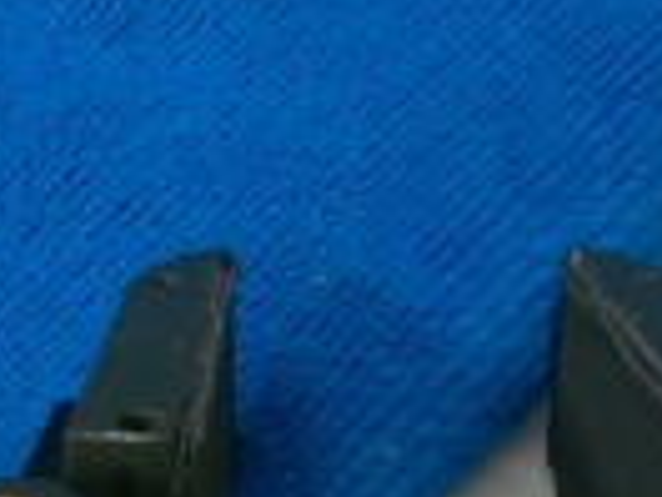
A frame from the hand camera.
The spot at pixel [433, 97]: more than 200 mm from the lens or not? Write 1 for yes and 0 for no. 0
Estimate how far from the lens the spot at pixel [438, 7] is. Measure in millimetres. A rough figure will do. The depth is 116 mm.
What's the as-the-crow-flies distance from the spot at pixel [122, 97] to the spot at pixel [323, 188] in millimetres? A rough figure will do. Estimated: 31 mm.
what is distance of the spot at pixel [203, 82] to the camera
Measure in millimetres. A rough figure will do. Approximately 121 mm.
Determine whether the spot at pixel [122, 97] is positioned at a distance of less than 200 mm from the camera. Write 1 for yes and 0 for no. 1
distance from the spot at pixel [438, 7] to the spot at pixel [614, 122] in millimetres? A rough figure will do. Just about 25 mm.
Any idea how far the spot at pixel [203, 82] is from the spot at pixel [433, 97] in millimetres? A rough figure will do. Approximately 28 mm.
